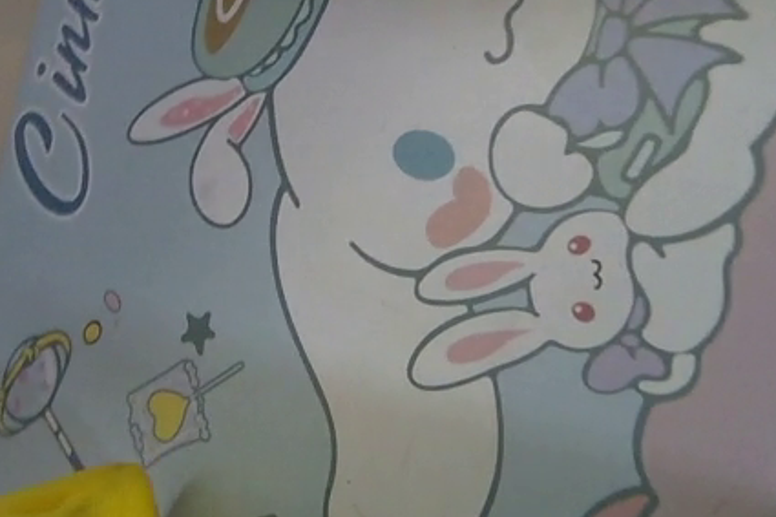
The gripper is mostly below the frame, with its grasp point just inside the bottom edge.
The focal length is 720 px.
the cartoon tin @ (x=464, y=159) fingertip range (centimetres):
4
